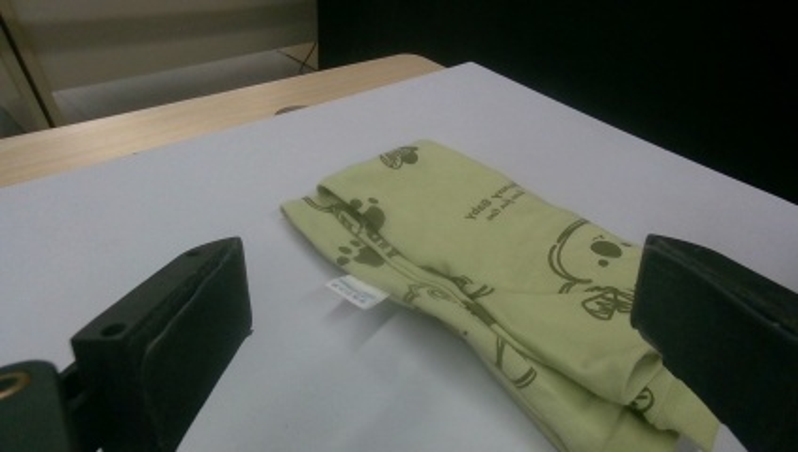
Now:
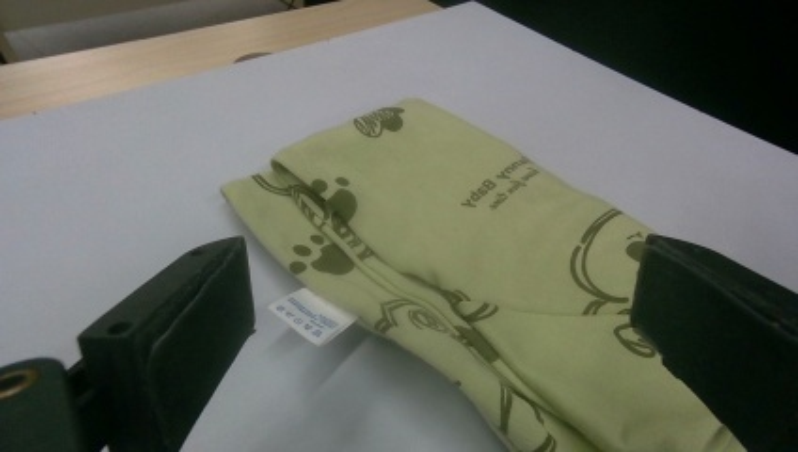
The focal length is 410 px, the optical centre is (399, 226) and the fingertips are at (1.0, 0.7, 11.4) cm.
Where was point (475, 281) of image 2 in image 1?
[477, 270]
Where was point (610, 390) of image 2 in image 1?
[576, 341]
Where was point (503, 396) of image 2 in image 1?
[498, 342]
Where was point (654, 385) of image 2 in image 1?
[607, 336]
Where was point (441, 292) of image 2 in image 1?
[451, 279]
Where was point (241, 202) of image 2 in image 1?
[297, 216]
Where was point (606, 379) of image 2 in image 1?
[574, 334]
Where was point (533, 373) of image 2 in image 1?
[521, 332]
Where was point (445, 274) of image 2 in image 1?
[453, 265]
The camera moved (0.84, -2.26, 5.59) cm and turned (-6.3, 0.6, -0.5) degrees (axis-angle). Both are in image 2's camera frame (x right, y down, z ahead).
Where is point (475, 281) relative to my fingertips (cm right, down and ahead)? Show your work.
Match in image 1: (477, 270)
Lens distortion: small
Corrected for the turn = (477, 270) rotated by (6.3, -0.6, 0.5) degrees = (472, 225)
Parallax in y = 225 - 281 = -56 px
Pixels from centre = 225 - 226 = -1 px
Depth = (focal length * move down - pixels from centre * move ahead) / parallax = (410 * (-2.26) - (-1) * 5.59) / (-56) = (-926.6 - (-5.59)) / (-56) = -921.01 / (-56) = 16.4 cm
Right of the camera = (x - centre x) * depth / focal length = (475 - 399) * 16.4 / 410 = 3.0 cm
Down from the camera = (y - centre y) * depth / focal length = (281 - 226) * 16.4 / 410 = 2.2 cm
Offset = (right, down, depth) - fingertips = (3.0, 2.2, 16.4) - (1.0, 0.7, 11.4) = (2.0, 1.5, 5.0) cm
Is that point where the fingertips would close? no
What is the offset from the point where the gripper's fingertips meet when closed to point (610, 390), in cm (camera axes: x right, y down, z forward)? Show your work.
Match in image 1: (576, 341)
Lens distortion: small
Corrected for the turn = (576, 341) rotated by (6.3, -0.6, 0.5) degrees = (566, 295)
Parallax in y = 295 - 390 = -95 px
Pixels from centre = 295 - 226 = 69 px
Depth = (focal length * move down - pixels from centre * move ahead) / parallax = (410 * (-2.26) - 69 * 5.59) / (-95) = (-926.6 - 385.71) / (-95) = -1312.31 / (-95) = 13.8 cm
Right of the camera = (x - centre x) * depth / focal length = (610 - 399) * 13.8 / 410 = 7.1 cm
Down from the camera = (y - centre y) * depth / focal length = (390 - 226) * 13.8 / 410 = 5.5 cm
Offset = (right, down, depth) - fingertips = (7.1, 5.5, 13.8) - (1.0, 0.7, 11.4) = (6.1, 4.8, 2.4) cm
Is that point where the fingertips would close? no
